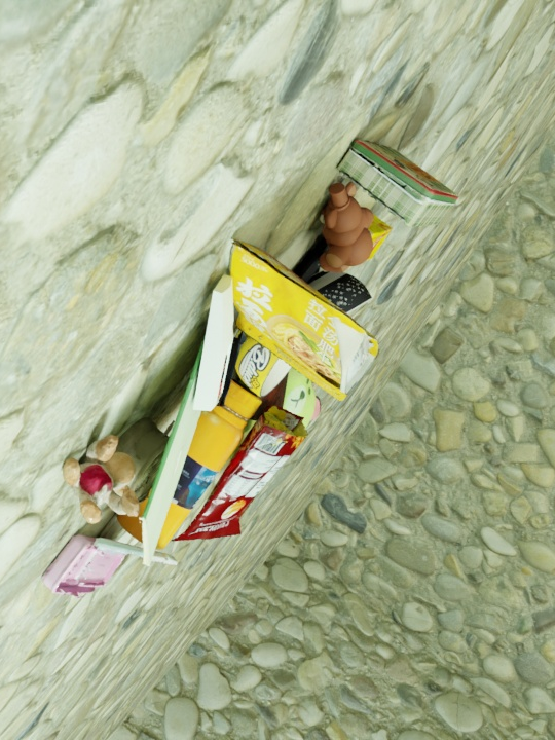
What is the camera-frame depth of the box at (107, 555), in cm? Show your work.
Opposite edges: (51, 590), (163, 554)
Actual size parallel to the image plane ≈ 14.9 cm
Size in pixels = √((163 − 51)² + (590 − 554)²) = 118 px
Focal length ≈ 940 px
Distance = focal length × actual size ÷ size in pixels = 940 × 14.9 ÷ 118 = 118.7 cm
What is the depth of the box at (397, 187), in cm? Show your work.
Opposite edges: (350, 143), (443, 216)
Actual size parallel to the image plane ≈ 14.4 cm
Size in pixels = √((443 − 350)² + (216 − 143)²) = 118 px
Distance = focal length × actual size ÷ size in pixels = 940 × 14.4 ÷ 118 = 114.7 cm
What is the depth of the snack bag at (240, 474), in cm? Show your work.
Opposite edges: (292, 414), (205, 538)
Actual size parallel to the image plane ≈ 20.1 cm
Size in pixels = √((292 − 205)² + (538 − 414)²) = 151 px
Distance = focal length × actual size ÷ size in pixels = 940 × 20.1 ÷ 151 = 125.1 cm
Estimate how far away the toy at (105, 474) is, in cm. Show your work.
Opposite edges: (97, 440), (134, 515)
Actual size parallel to the image plane ≈ 8.5 cm
Size in pixels = √((134 − 97)² + (515 − 440)²) = 84 px
Distance = focal length × actual size ÷ size in pixels = 940 × 8.5 ÷ 84 = 95.1 cm
